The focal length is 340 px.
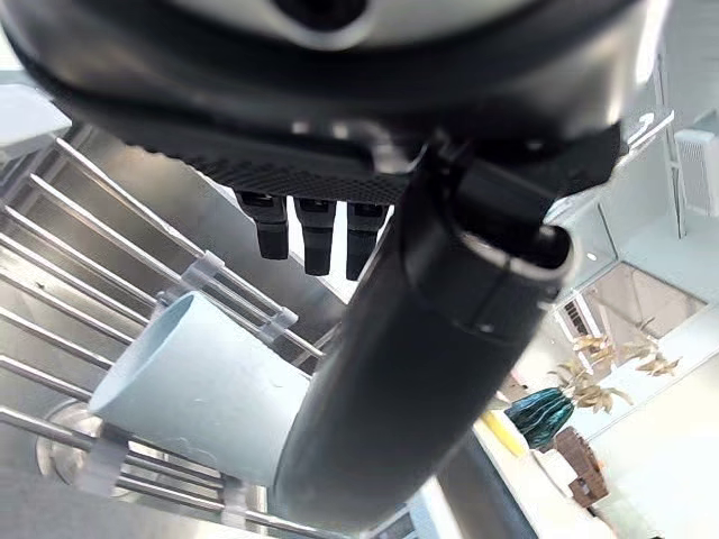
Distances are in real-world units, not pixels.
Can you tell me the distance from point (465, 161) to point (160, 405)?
0.178 m

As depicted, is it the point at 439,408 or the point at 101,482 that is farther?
the point at 101,482

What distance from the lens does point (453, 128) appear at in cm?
4.9

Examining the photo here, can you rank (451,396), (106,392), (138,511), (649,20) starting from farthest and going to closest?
(106,392) > (138,511) > (451,396) > (649,20)

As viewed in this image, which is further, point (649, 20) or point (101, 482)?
point (101, 482)

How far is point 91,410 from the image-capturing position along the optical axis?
0.526ft

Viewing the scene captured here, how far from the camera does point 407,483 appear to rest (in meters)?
0.075

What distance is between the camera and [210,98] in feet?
0.152

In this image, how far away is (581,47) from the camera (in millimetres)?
41

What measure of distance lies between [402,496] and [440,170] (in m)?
0.072

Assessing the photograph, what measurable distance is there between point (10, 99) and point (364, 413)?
0.317 m

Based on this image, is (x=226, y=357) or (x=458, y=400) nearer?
(x=458, y=400)

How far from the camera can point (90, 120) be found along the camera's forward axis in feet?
0.171

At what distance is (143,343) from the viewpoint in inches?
7.84

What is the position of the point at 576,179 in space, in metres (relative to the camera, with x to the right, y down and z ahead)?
(0.034, -0.017, 0.057)

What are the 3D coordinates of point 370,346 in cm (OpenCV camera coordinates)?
(-0.1, 1.2, 6.2)

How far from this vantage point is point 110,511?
114 mm

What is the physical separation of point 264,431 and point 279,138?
17.6 cm

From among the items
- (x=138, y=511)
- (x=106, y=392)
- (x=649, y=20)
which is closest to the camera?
(x=649, y=20)

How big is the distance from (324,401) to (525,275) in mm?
49

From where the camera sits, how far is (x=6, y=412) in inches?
5.41

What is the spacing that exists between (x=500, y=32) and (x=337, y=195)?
0.158 feet

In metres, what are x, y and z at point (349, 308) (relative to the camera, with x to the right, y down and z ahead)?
(-0.005, 0.005, 0.073)
